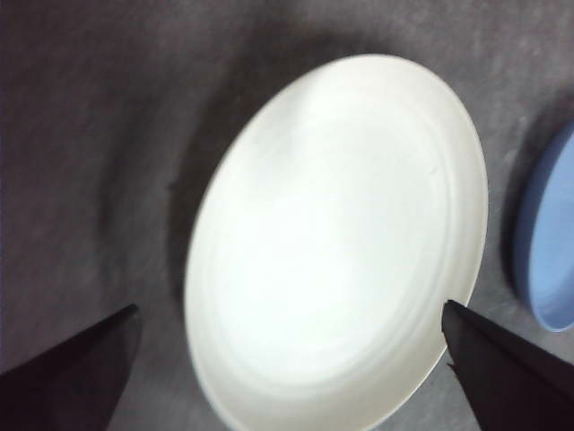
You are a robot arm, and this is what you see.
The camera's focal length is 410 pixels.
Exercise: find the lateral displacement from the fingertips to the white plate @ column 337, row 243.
1.0 inches to the right
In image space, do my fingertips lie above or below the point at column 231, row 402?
above
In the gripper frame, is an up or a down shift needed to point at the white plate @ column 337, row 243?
down
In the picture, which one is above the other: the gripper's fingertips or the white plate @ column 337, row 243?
the white plate @ column 337, row 243
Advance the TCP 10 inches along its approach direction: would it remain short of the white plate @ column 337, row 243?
no
